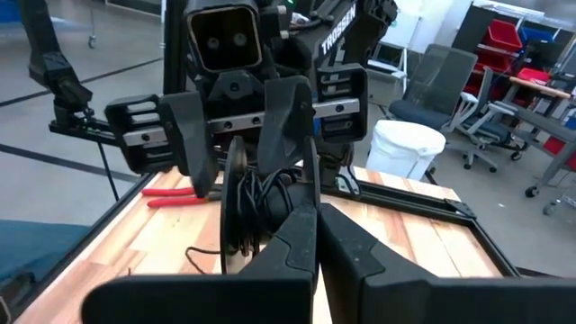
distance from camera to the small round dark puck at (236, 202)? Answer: 0.12 m
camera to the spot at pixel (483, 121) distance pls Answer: 3.09 m
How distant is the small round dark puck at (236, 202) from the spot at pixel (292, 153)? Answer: 0.08 m
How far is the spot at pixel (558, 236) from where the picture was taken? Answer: 2.32 m
